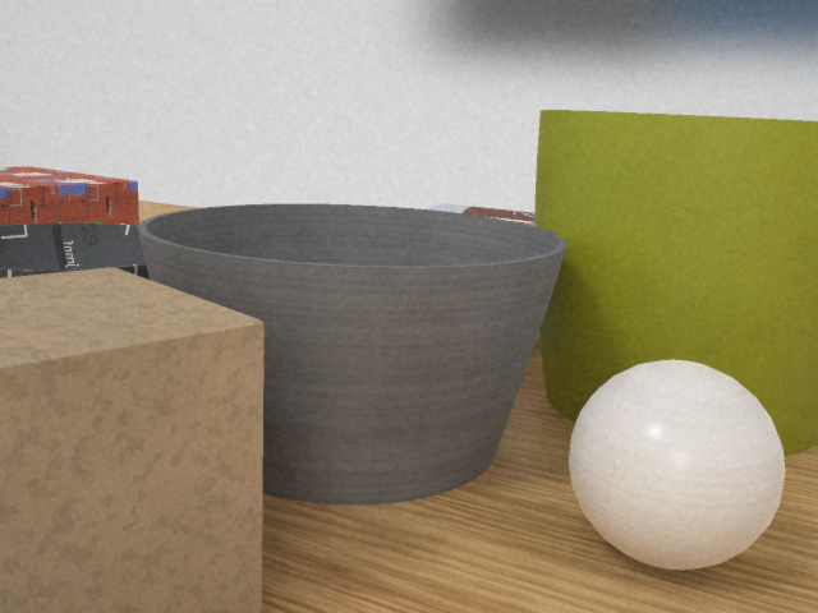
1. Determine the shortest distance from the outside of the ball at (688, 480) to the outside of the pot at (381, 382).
3 cm
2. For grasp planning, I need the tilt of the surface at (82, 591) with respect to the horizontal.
90 degrees
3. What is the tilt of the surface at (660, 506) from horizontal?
90 degrees
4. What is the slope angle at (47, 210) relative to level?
90 degrees
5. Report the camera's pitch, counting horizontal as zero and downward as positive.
13 degrees
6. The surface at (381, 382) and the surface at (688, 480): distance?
9 cm
